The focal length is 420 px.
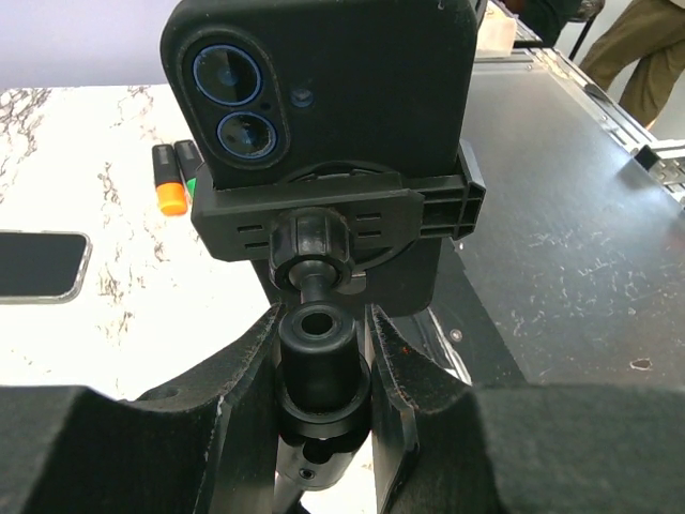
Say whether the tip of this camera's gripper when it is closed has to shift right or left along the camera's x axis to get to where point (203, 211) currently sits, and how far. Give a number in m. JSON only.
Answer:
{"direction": "left", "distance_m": 0.035}

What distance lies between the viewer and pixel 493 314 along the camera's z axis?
431mm

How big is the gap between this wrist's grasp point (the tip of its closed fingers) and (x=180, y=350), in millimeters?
255

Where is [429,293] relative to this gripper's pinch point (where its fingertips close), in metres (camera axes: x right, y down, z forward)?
(0.044, -0.005, 0.039)

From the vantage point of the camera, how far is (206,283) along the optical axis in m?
0.400

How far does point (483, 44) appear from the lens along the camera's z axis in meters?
0.734

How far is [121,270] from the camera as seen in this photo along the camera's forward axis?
39.4 centimetres

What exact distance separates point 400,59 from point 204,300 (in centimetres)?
33.5

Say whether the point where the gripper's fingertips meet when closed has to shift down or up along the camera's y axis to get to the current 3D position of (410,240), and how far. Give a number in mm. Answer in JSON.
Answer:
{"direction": "up", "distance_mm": 26}

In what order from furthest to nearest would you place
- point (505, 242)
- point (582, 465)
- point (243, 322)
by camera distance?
point (505, 242), point (243, 322), point (582, 465)

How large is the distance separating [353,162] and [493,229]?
42.3 centimetres

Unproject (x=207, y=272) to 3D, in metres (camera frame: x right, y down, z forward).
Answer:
(-0.135, 0.010, 0.407)

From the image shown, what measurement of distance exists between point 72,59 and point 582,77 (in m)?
0.852

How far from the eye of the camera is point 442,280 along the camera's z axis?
445 millimetres

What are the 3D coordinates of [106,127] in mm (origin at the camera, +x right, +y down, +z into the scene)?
(-291, -163, 505)

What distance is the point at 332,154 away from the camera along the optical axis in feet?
0.387

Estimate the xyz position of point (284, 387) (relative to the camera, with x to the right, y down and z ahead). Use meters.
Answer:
(-0.016, 0.031, 0.105)

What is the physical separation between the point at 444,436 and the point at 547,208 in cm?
57.4

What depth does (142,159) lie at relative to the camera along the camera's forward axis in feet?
1.588

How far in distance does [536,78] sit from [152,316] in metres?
0.752

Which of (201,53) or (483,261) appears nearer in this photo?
(201,53)

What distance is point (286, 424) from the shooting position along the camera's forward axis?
0.342 ft

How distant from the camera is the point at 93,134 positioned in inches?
19.49

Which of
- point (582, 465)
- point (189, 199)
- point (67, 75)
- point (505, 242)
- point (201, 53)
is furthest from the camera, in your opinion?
point (67, 75)

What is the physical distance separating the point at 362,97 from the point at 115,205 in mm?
415

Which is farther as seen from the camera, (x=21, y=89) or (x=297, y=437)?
(x=21, y=89)

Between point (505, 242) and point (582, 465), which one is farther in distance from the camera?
point (505, 242)
